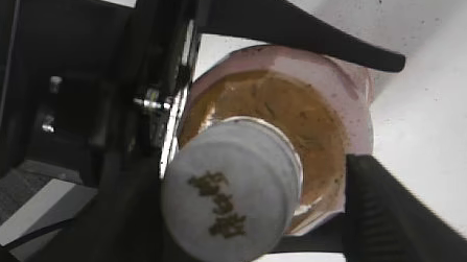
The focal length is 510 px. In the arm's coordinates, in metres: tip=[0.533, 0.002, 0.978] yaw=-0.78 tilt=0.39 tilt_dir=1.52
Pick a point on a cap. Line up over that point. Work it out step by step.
Cap: at (230, 190)
Going straight down, the gripper lands at: (255, 197)
Offset right in the image ≈ -0.004 m
Offset up in the image ≈ 0.005 m
Image right, in the arm's axes = (cos(yaw), sin(yaw)) = (cos(-0.78), sin(-0.78)) = (0.711, -0.703)
Image up, in the arm's axes = (-sin(yaw), cos(yaw)) = (0.703, 0.711)
Move = offset right * image right + offset up * image up = -0.004 * (0.711, -0.703) + 0.005 * (0.703, 0.711) = (0.001, 0.006) m
Goal = tip + move = (0.533, 0.002) + (0.001, 0.006) = (0.534, 0.008) m
Distance to move = sqrt(0.001^2 + 0.006^2) = 0.006 m
Already lined up (within 0.02 m)? 0.006 < 0.02, so yes
